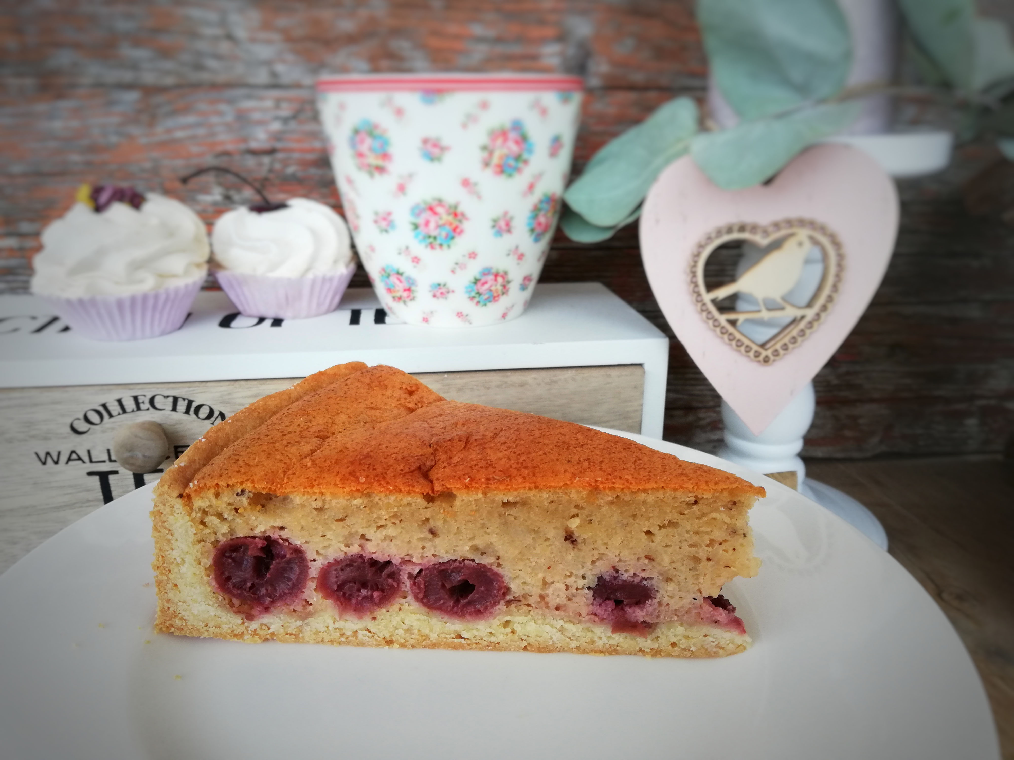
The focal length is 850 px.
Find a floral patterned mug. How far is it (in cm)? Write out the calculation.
Position in the image: (451, 186)
Opposite edges: (433, 74), (472, 323)
Apparent size = √((472 − 433)² + (323 − 74)²) = 252 px
Physical size ≈ 9.3 cm
Distance from the camera = focal length × physical size / apparent size = 850 × 9.3 / 252 = 31.4 cm
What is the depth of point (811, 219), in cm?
26.1
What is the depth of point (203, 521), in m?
0.281
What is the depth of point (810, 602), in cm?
27.4
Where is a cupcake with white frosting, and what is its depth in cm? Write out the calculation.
Position in the image: (122, 264)
Opposite edges: (33, 278), (209, 249)
Apparent size = √((209 − 33)² + (278 − 249)²) = 178 px
Physical size ≈ 6.7 cm
Distance from the camera = focal length × physical size / apparent size = 850 × 6.7 / 178 = 32.0 cm
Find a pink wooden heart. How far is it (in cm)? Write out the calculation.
Position in the image: (779, 220)
Opposite edges: (692, 358), (866, 155)
Apparent size = √((866 − 692)² + (358 − 155)²) = 267 px
Physical size ≈ 8.6 cm
Distance from the camera = focal length × physical size / apparent size = 850 × 8.6 / 267 = 27.4 cm
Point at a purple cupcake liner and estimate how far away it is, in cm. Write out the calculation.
Position in the image: (127, 312)
Opposite edges: (60, 316), (190, 306)
Apparent size = √((190 − 60)² + (316 − 306)²) = 130 px
Physical size ≈ 5.0 cm
Distance from the camera = focal length × physical size / apparent size = 850 × 5.0 / 130 = 32.7 cm
